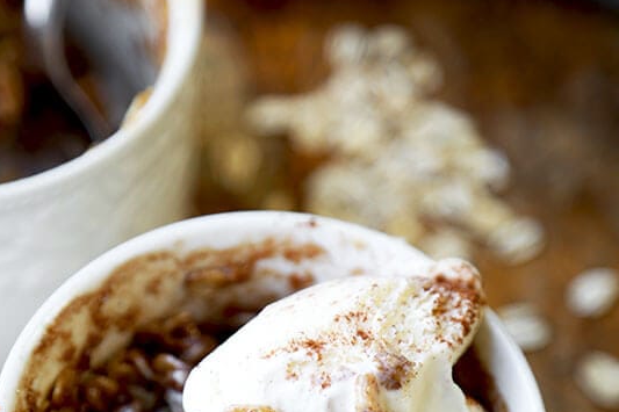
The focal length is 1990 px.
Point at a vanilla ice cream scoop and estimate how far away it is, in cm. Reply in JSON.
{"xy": [355, 384], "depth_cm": 31.3}
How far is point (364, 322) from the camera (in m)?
0.32
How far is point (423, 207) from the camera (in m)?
0.43
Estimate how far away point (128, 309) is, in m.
0.34
